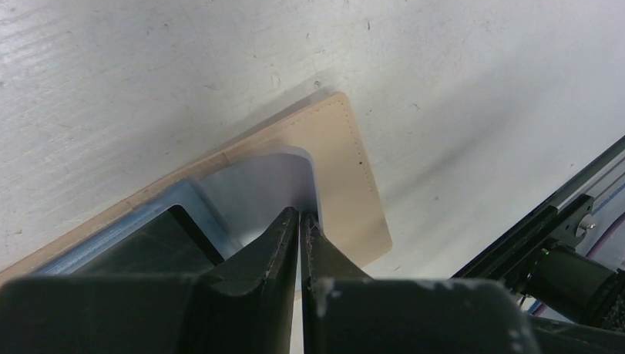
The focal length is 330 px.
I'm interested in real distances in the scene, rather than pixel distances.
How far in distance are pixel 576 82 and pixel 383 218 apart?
21.8 centimetres

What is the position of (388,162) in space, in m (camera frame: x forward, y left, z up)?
(0.200, -0.046, 0.009)

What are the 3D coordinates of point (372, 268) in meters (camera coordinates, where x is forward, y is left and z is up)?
(0.229, -0.041, -0.062)

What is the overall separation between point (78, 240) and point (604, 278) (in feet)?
1.298

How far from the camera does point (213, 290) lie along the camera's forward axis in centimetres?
3.9

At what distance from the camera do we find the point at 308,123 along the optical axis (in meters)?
0.158

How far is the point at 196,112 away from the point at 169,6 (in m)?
0.039

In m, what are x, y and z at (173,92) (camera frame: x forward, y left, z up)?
(0.128, 0.053, 0.033)

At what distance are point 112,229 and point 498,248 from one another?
12.42 inches

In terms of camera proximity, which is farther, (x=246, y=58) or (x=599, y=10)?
(x=599, y=10)

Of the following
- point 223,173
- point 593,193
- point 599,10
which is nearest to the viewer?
point 223,173

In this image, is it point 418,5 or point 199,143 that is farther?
point 418,5

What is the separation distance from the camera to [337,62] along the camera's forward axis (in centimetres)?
15.9

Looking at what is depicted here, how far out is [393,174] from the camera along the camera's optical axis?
0.206 metres

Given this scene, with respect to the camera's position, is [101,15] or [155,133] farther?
[155,133]

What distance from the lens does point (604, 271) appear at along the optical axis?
0.302 meters

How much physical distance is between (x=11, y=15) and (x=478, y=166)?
10.43 inches

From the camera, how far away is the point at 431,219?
0.243m

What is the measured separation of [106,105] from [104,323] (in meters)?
0.111

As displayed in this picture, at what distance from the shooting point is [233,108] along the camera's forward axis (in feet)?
0.465

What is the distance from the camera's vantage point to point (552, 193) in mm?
335

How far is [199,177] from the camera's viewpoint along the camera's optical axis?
145mm

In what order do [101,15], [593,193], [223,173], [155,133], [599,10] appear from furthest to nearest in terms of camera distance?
[593,193], [599,10], [223,173], [155,133], [101,15]
